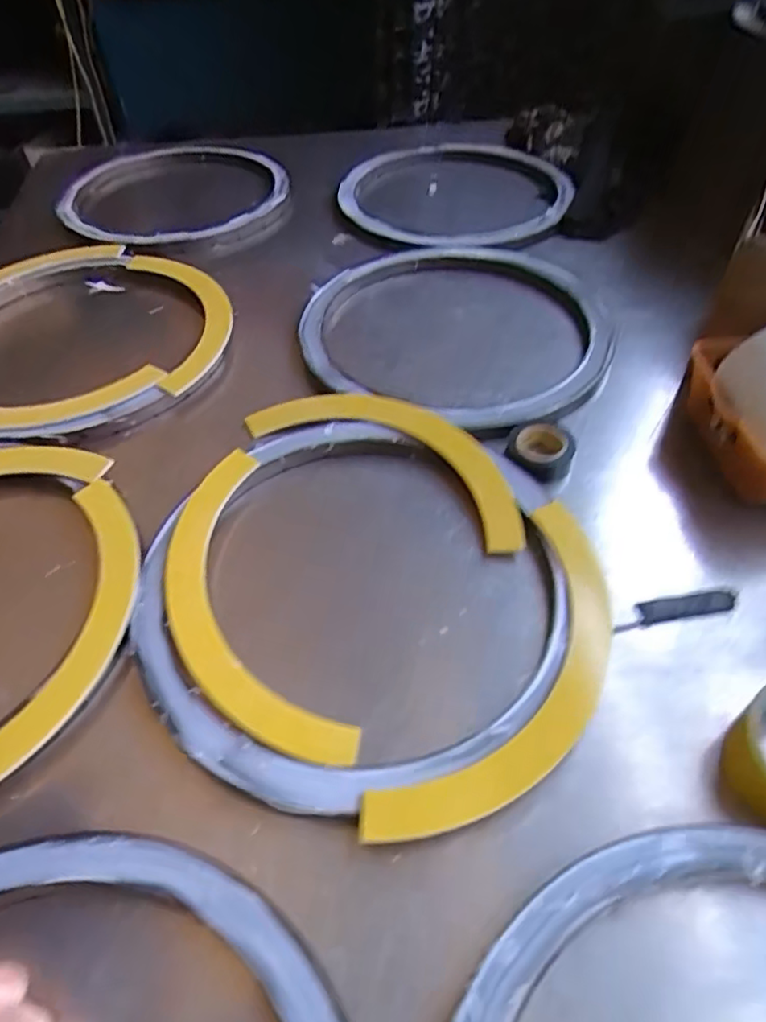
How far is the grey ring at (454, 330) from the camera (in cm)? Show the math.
Edges: (298, 339), (612, 339)
Real size ≈ 34.1 cm
Size in the image = 612 - 298 = 314 px
Focal length ≈ 640 px
Depth = focal length * real size / size in the image = 640 * 34.1 / 314 = 69.5 cm
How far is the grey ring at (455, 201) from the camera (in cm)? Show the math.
Edges: (337, 195), (574, 195)
Real size ≈ 33.8 cm
Size in the image = 574 - 337 = 237 px
Depth = focal length * real size / size in the image = 640 * 33.8 / 237 = 91.3 cm
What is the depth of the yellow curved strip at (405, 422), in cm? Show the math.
Edges: (252, 413), (523, 547)
Real size ≈ 27.1 cm
Size in the image = sqrt((523 - 252)^2 + (547 - 413)^2) = 302 px
Depth = focal length * real size / size in the image = 640 * 27.1 / 302 = 57.4 cm
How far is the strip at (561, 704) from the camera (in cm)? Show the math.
Edges: (564, 505), (363, 844)
Real size ≈ 26.5 cm
Size in the image = sqrt((564 - 363)^2 + (844 - 505)^2) = 394 px
Depth = focal length * real size / size in the image = 640 * 26.5 / 394 = 43.0 cm
